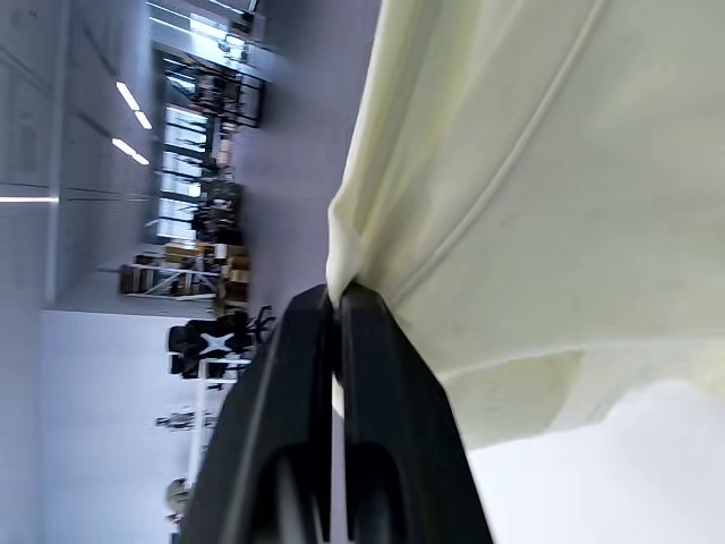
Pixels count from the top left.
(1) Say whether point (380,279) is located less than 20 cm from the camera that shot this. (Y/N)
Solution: Y
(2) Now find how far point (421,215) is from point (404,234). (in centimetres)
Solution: Roughly 0.7 cm
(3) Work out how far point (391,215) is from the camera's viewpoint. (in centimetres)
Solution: Roughly 9.2 cm
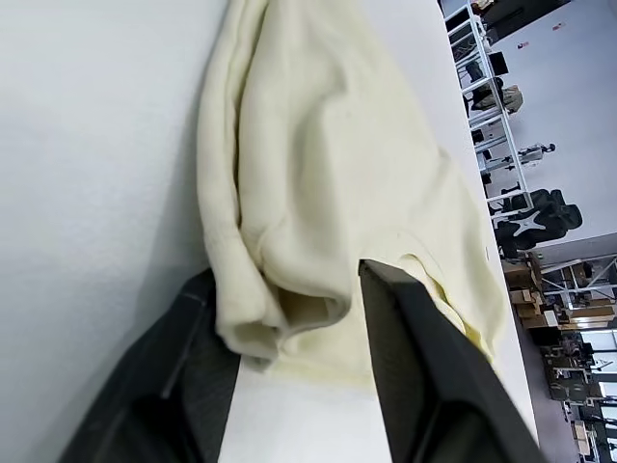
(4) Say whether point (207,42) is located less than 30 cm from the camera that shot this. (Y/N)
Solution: Y
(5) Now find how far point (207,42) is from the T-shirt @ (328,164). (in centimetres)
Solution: Roughly 6.2 cm
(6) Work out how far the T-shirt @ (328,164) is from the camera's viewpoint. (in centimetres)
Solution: Roughly 10.7 cm
